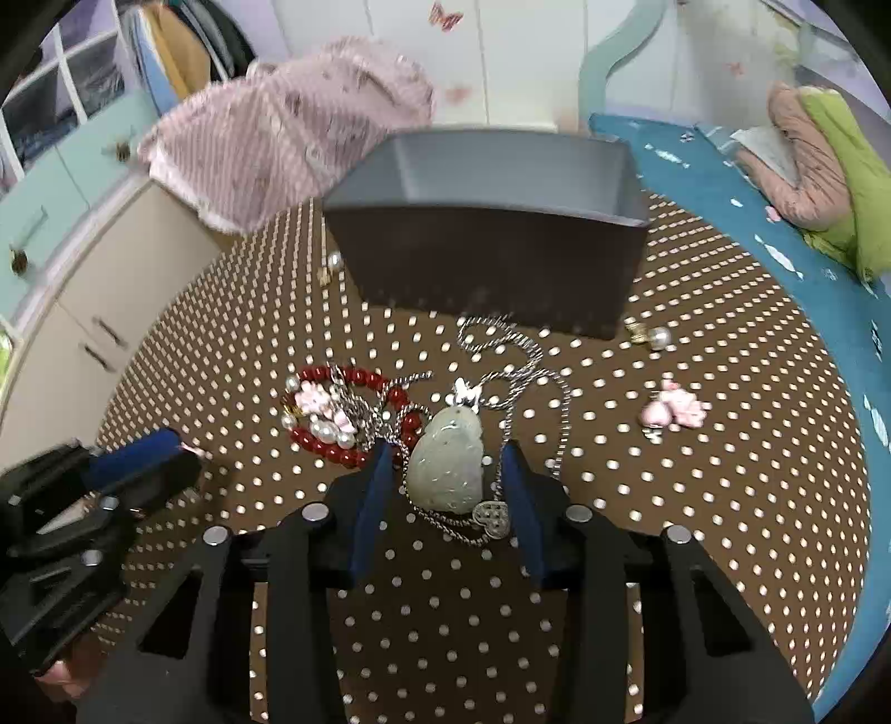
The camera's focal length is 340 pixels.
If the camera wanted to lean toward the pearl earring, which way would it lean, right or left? Right.
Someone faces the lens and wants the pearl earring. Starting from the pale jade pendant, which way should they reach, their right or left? Left.
